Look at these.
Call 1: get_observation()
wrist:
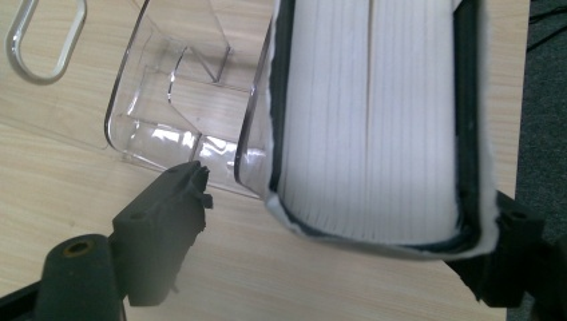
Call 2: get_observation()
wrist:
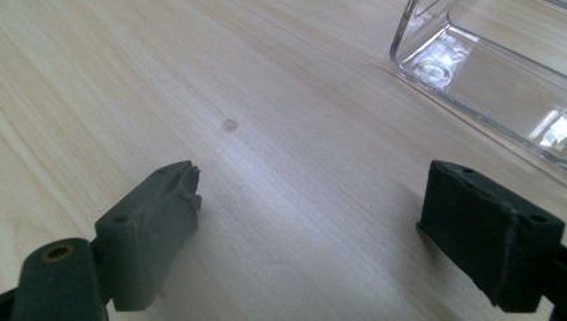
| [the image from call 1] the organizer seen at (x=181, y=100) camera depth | 0.30 m |
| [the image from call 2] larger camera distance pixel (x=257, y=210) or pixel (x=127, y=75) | Pixel (x=127, y=75) |
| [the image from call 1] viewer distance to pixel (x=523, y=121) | 0.88 m |
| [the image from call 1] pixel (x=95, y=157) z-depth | 0.30 m |
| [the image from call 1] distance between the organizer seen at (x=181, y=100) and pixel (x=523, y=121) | 1.03 m |
